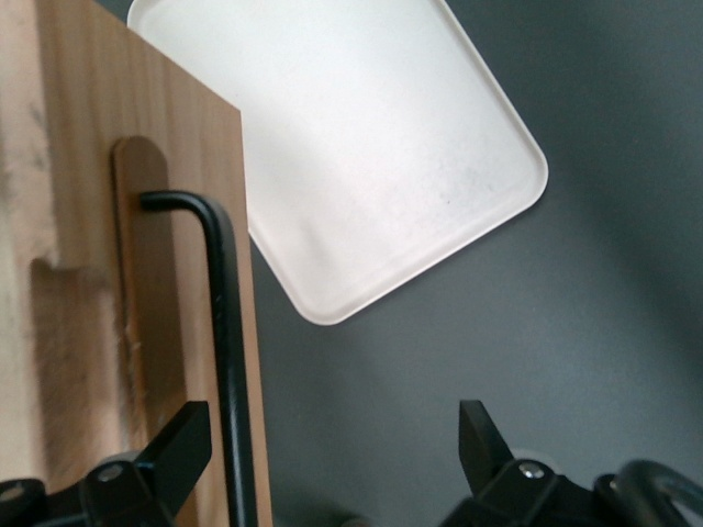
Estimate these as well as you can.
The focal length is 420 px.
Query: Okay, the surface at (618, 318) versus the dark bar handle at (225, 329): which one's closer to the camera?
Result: dark bar handle at (225, 329)
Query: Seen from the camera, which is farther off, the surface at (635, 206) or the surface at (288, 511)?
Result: surface at (288, 511)
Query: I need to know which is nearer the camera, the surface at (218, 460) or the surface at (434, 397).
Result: surface at (218, 460)
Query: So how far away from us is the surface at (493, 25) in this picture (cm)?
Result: 37.9
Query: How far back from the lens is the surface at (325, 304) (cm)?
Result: 42.8
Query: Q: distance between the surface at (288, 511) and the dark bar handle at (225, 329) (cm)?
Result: 39.9
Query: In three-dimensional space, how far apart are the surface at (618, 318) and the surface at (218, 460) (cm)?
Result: 36.5
